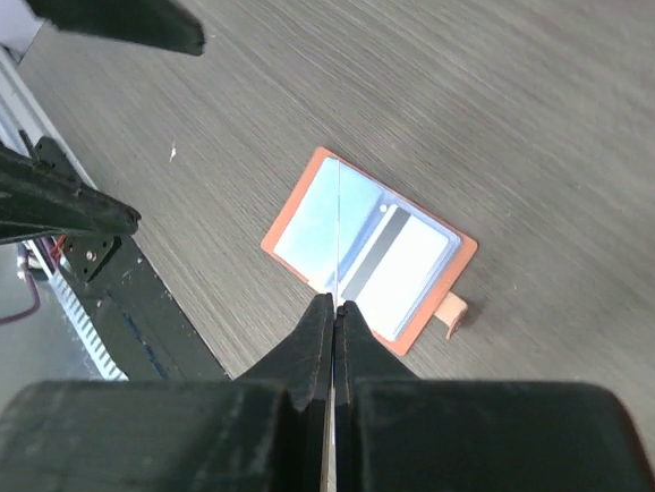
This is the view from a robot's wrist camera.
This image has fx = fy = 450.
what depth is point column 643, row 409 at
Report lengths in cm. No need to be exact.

27cm, roughly.

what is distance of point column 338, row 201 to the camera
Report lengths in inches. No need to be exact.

Point column 338, row 201 sits about 14in away.

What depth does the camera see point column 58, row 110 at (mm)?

It's about 562mm away.

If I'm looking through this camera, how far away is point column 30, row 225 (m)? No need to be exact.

The depth is 0.15m.

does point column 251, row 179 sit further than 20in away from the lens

Nope

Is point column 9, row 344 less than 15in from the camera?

Nope

